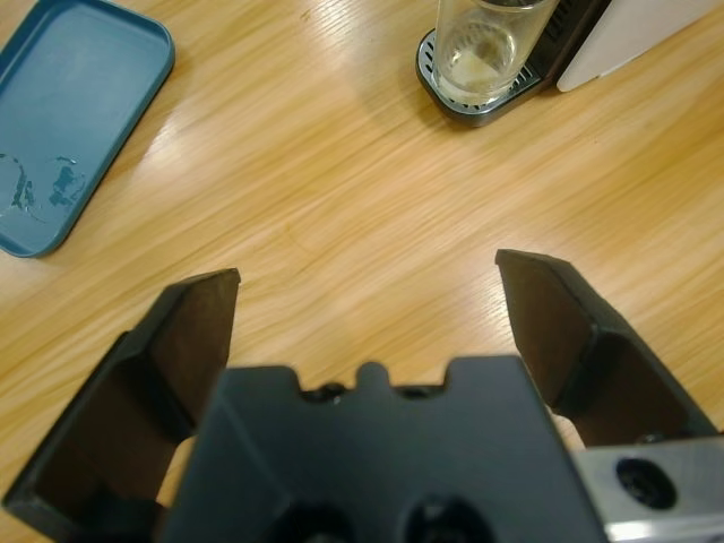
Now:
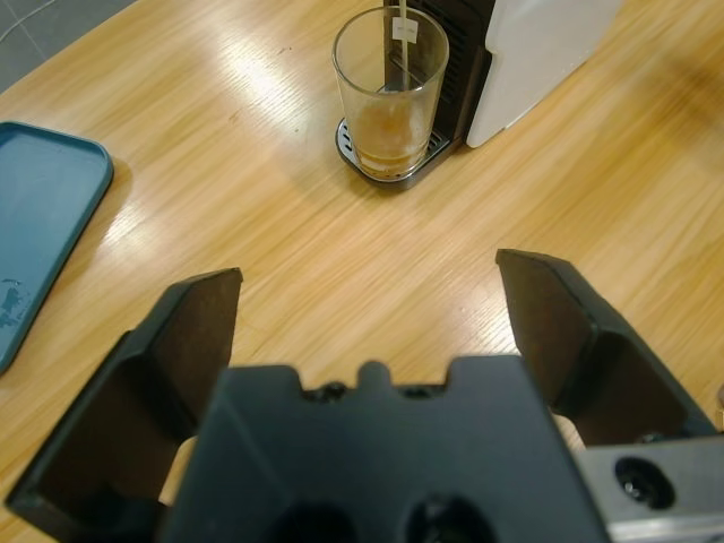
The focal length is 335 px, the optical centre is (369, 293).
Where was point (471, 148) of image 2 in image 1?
[559, 92]
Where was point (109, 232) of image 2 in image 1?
[166, 124]
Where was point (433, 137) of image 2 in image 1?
[523, 71]
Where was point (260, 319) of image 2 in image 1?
[310, 239]
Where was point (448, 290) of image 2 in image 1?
[502, 242]
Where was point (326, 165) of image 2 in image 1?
[398, 85]
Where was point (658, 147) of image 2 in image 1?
out of view
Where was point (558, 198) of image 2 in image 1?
[638, 165]
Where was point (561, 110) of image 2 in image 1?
[663, 68]
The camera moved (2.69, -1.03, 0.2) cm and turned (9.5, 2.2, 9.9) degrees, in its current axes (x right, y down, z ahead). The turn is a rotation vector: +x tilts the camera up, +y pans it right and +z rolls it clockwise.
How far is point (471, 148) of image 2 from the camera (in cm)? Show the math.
In image 1: (559, 92)
Lens distortion: small
Without the rotation = (559, 92) rotated by (-9.5, -2.2, -9.9) degrees = (499, 139)
Shift in x = 499 − 471 = 28 px
Pixels from centre = 499 − 369 = 130 px
Depth = (focal length × move right − pixels from centre × move ahead) / shift = (335 × 2.69 − 130 × 0.2) / 28 = (901.15 − 26) / 28 = 875.15 / 28 = 31.3 cm
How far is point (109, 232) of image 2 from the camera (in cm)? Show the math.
In image 1: (166, 124)
Lens distortion: small
Without the rotation = (166, 124) rotated by (-9.5, -2.2, -9.9) degrees = (140, 222)
Shift in x = 140 − 109 = 31 px
Pixels from centre = 140 − 369 = -229 px
Depth = (focal length × move right − pixels from centre × move ahead) / shift = (335 × 2.69 − (-229) × 0.2) / 31 = (901.15 − (-45.8)) / 31 = 946.95 / 31 = 30.5 cm
